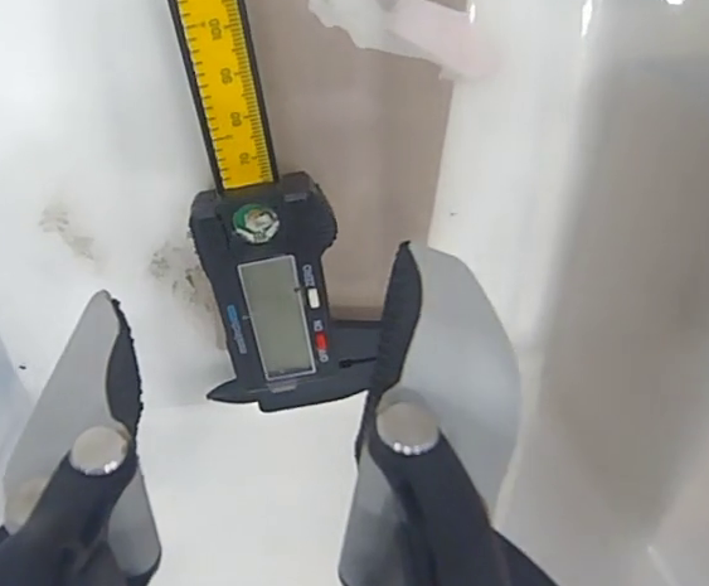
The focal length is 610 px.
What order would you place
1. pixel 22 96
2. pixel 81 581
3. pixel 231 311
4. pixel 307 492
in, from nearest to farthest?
pixel 81 581, pixel 22 96, pixel 231 311, pixel 307 492

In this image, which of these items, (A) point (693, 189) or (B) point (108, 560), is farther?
(A) point (693, 189)

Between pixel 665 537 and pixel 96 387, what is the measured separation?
135 mm

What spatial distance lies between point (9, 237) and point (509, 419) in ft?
0.432

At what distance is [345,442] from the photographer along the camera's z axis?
216 mm

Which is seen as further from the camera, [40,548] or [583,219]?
[583,219]

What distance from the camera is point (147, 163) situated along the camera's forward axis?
0.480 feet

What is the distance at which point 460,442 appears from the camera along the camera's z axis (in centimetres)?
9.4

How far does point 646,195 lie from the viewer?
0.147 m

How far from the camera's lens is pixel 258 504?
228 millimetres

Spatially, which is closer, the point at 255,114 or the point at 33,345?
the point at 255,114

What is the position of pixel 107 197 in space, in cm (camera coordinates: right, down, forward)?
(-6.3, -2.5, 14.9)

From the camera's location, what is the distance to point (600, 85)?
0.516ft

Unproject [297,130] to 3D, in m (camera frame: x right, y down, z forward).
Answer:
(-0.014, -0.040, 0.149)

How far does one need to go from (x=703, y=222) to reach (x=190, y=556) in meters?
0.215

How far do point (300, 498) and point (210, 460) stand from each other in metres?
0.041

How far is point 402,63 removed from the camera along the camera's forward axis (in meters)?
0.145

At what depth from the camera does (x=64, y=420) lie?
0.088 metres

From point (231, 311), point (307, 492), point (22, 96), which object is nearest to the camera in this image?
point (22, 96)

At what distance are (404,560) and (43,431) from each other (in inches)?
2.21

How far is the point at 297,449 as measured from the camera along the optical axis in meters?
0.214

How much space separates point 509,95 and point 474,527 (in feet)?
0.368

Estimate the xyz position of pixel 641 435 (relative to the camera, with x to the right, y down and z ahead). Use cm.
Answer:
(6.9, 3.5, 15.7)
